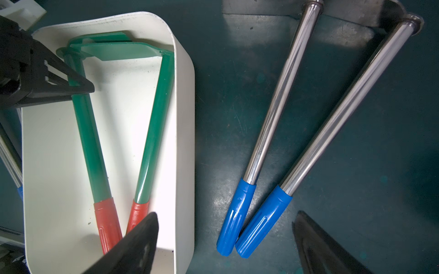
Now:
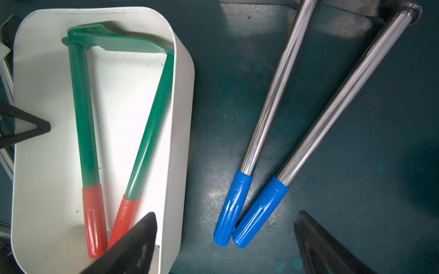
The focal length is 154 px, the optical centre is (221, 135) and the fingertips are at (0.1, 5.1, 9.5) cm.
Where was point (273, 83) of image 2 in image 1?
[276, 92]
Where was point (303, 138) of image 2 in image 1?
[307, 147]
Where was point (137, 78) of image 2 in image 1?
[139, 84]
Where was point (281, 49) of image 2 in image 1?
[284, 58]
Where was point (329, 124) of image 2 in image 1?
[333, 134]
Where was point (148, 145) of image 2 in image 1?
[152, 149]
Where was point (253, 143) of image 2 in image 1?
[256, 152]
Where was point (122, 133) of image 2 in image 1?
[128, 140]
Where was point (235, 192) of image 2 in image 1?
[238, 201]
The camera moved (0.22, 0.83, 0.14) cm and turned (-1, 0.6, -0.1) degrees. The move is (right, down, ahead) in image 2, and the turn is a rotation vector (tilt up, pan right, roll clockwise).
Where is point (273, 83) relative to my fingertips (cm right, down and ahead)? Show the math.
Same point in image 1: (276, 92)
Lens distortion: small
With the camera's turn undone = (276, 92) rotated by (1, -0.6, 0.1) degrees = (275, 89)
Parallax in y = 89 - 83 = 6 px, too small to triangulate
Estimated depth ≈ 21.1 cm
Right of the camera ≈ 7.1 cm
Down from the camera ≈ -6.6 cm
From the fingertips = (right, down, depth) - fingertips = (7.1, -6.6, 21.1) - (0.1, 5.1, 9.5) = (7.0, -11.7, 11.6) cm
Would the fingertips close on that exact spot? no
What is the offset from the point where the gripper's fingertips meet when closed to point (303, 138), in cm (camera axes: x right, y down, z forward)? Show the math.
Same point in image 1: (307, 147)
Lens distortion: small
With the camera's turn undone = (307, 147) rotated by (1, -0.6, 0.1) degrees = (305, 144)
Parallax in y = 144 - 138 = 6 px, too small to triangulate
Estimated depth ≈ 21.5 cm
Right of the camera = (x - centre x) · depth / focal length = (303 - 221) · 21.5 / 154 = 11.4 cm
Down from the camera = (y - centre y) · depth / focal length = (138 - 135) · 21.5 / 154 = 0.4 cm
From the fingertips = (right, down, depth) - fingertips = (11.4, 0.4, 21.5) - (0.1, 5.1, 9.5) = (11.3, -4.7, 12.0) cm
Would the fingertips close on that exact spot? no
